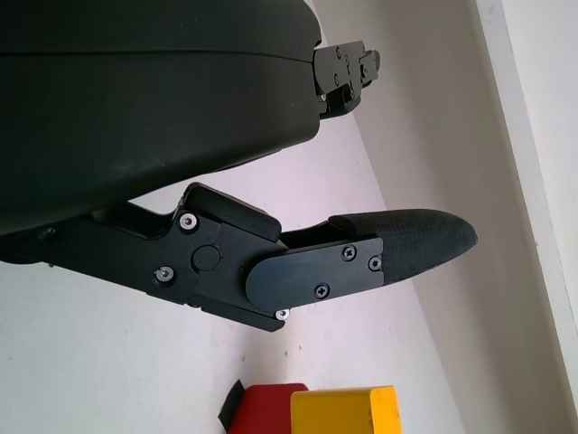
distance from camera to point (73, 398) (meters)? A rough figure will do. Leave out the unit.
0.16
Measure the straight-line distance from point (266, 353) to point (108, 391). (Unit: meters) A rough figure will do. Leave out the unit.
0.13
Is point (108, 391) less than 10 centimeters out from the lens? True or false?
false
